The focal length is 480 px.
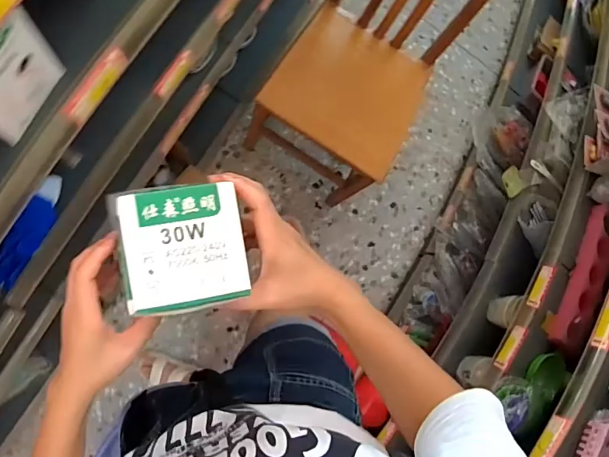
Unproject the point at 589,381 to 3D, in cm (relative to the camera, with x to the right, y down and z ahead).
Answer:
(47.8, 25.6, 65.2)

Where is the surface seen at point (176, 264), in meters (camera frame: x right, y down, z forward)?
(-0.104, 0.031, 0.385)

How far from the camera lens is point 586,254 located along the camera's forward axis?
36.36 inches

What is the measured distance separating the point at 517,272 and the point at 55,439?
1159mm

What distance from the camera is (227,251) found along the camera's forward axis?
40.0 centimetres

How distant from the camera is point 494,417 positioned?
321 mm

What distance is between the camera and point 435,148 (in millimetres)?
1634

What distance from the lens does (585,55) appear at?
1.36 m

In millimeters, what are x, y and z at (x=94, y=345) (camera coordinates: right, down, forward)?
(-176, 106, 378)

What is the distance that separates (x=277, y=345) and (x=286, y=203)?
868mm

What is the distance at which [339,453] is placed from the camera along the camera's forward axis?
11.62 inches

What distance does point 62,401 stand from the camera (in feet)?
1.24

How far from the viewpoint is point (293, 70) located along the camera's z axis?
111.7 centimetres

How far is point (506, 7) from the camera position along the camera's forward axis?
1854 mm
